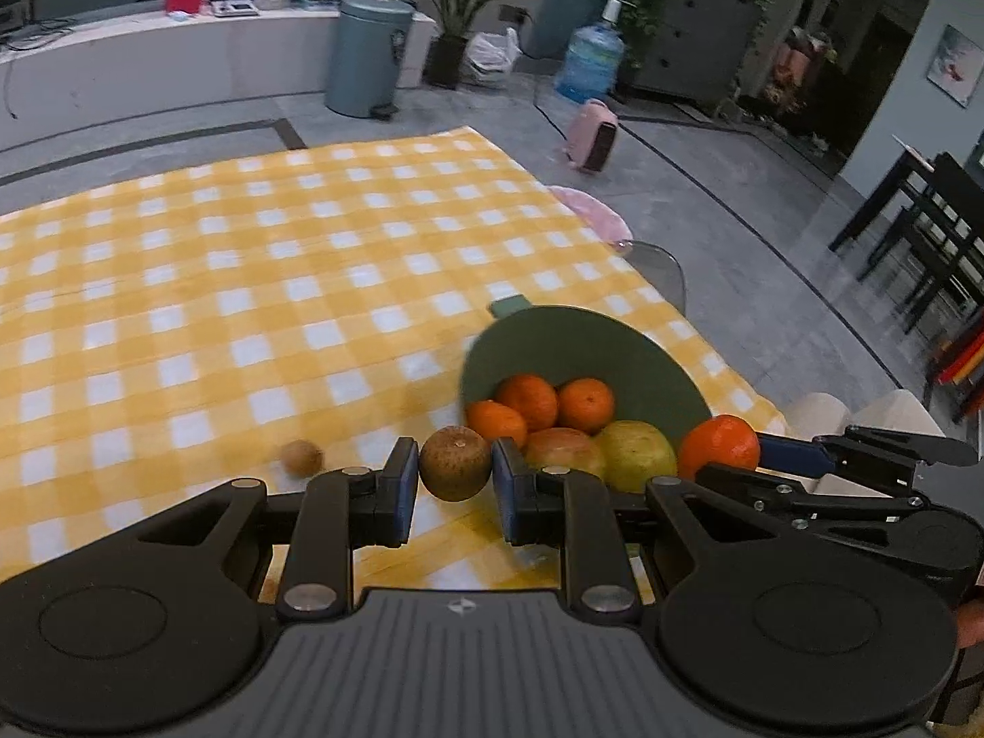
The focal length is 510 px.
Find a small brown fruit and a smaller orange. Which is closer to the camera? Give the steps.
Small brown fruit: at (457, 466), depth ≈ 14.5 cm
Smaller orange: at (494, 420), depth ≈ 31.9 cm
Compare the depths: 14.5 < 31.9
Closer to the camera: small brown fruit
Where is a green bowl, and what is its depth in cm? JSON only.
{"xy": [558, 343], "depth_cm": 39.3}
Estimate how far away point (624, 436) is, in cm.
34.1
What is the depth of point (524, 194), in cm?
64.8
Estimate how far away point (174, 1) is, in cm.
123.0
